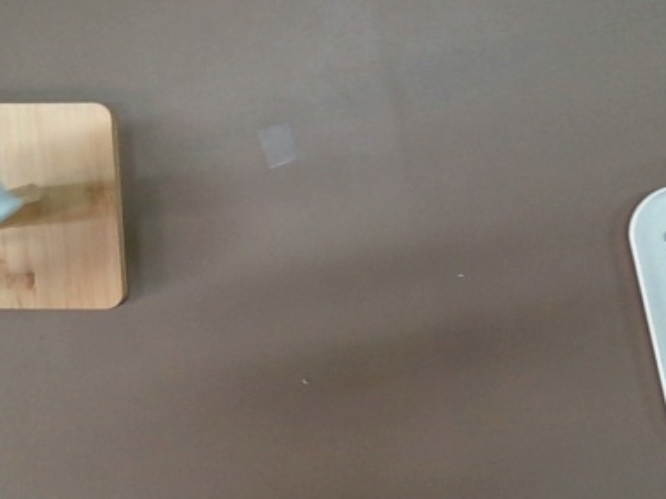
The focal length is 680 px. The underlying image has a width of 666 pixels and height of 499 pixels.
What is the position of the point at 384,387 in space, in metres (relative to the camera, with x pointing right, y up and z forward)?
(0.042, -0.113, 0.549)

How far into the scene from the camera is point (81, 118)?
0.52 metres

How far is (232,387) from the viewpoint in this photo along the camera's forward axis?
553mm

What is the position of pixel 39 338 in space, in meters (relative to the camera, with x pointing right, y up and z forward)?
(-0.240, -0.073, 0.552)

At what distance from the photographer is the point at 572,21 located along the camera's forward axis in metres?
0.51

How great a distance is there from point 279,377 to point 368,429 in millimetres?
86

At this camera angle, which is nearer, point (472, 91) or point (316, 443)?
point (472, 91)

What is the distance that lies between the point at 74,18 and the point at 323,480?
41.3 centimetres

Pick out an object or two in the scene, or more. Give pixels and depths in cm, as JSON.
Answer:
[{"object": "rack", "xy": [55, 214], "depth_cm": 52.8}]

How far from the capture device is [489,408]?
0.55m

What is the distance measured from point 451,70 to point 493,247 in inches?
5.43

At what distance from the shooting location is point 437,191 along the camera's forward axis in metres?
0.53

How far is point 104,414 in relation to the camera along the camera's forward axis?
559 millimetres

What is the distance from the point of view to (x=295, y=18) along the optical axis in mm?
512

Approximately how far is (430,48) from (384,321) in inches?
8.31

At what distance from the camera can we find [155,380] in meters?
0.55
